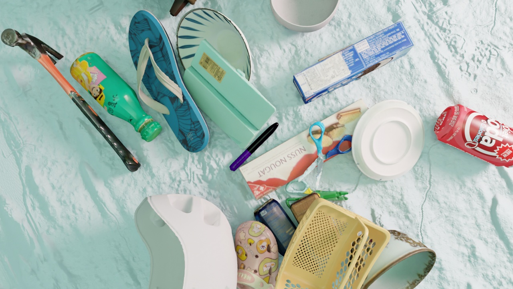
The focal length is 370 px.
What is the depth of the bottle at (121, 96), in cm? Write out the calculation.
Opposite edges: (77, 58), (156, 136)
Actual span across the line of sight ≈ 22.4 cm
Span in the image = √((156 − 77)² + (136 − 58)²) = 111 px
Depth = focal length × actual span ÷ span in the image = 370 × 22.4 ÷ 111 = 74.7 cm
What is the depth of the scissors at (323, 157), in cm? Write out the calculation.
Opposite edges: (321, 122), (299, 181)
Actual span across the line of sight ≈ 11.8 cm
Span in the image = √((321 − 299)² + (181 − 122)²) = 63 px
Depth = focal length × actual span ÷ span in the image = 370 × 11.8 ÷ 63 = 69.3 cm
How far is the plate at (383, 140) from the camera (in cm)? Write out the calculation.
Opposite edges: (387, 100), (387, 180)
Actual span across the line of sight ≈ 15.1 cm
Span in the image = 180 − 100 = 80 px
Depth = focal length × actual span ÷ span in the image = 370 × 15.1 ÷ 80 = 69.8 cm
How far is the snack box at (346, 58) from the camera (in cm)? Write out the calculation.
Opposite edges: (297, 89), (409, 35)
Actual span across the line of sight ≈ 23.9 cm
Span in the image = √((409 − 297)² + (89 − 35)²) = 124 px
Depth = focal length × actual span ÷ span in the image = 370 × 23.9 ÷ 124 = 71.3 cm
